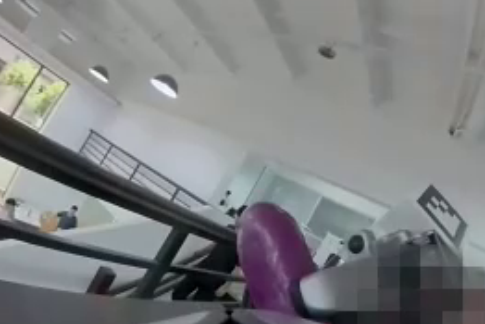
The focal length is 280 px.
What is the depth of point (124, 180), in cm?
75.2
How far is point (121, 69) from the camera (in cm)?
650.8
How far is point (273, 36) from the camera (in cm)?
375.7
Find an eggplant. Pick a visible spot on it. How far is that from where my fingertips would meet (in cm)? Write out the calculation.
Where the fingertips would meet: at (249, 302), depth ≈ 11.0 cm
Eggplant: at (271, 254), depth ≈ 18.3 cm
Forward = object depth - fingertip depth = 18.3 - 11.0 = 7.3 cm
Right of the fingertips ≈ 2.0 cm
Down from the fingertips ≈ 0.1 cm
Straight-line distance = √(forward² + right² + down²) = √(7.3² + 2.0² + 0.1²) = 7.6 cm
